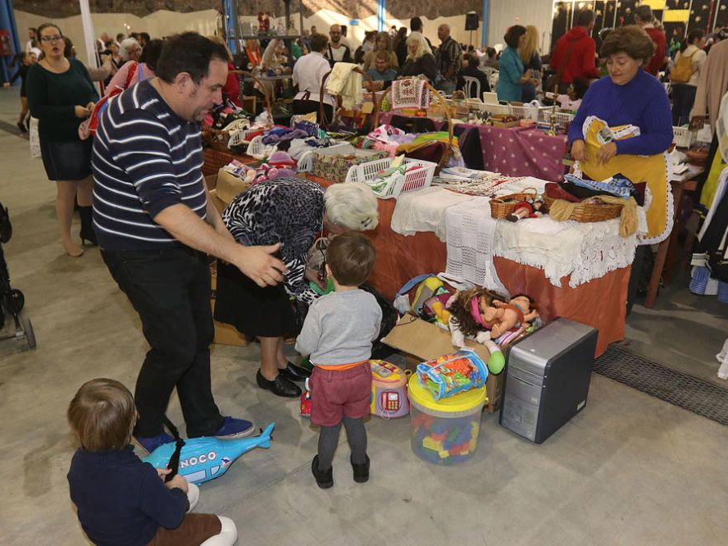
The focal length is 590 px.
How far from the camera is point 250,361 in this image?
3.44 metres

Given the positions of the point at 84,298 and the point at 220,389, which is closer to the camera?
the point at 220,389

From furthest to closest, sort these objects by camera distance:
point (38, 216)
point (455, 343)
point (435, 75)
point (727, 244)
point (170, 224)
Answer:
point (435, 75) → point (38, 216) → point (727, 244) → point (455, 343) → point (170, 224)

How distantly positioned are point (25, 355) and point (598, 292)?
10.9 feet

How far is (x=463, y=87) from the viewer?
8158 mm

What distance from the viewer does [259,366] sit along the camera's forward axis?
3.37 m

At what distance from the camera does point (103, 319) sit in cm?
395

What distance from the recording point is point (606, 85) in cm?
340

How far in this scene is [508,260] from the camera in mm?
2986

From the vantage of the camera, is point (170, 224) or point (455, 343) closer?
point (170, 224)

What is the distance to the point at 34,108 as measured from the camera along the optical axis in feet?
14.2

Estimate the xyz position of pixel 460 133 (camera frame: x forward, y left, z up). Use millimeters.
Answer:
(5217, -854, 1239)

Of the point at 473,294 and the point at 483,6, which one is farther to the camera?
the point at 483,6

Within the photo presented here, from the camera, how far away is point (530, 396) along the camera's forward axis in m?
2.62

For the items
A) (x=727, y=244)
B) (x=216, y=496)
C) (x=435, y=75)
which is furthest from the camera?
(x=435, y=75)

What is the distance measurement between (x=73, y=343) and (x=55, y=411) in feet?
2.52

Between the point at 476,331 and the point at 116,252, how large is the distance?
1653 mm

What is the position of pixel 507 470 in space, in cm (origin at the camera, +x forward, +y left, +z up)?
(252, -61, -85)

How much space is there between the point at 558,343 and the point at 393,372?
2.58ft

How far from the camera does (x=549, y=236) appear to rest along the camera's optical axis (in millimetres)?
2764

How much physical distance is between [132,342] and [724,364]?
3.40m

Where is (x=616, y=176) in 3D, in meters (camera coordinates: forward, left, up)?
(3.18, -1.36, 0.52)

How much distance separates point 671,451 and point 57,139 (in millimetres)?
4536
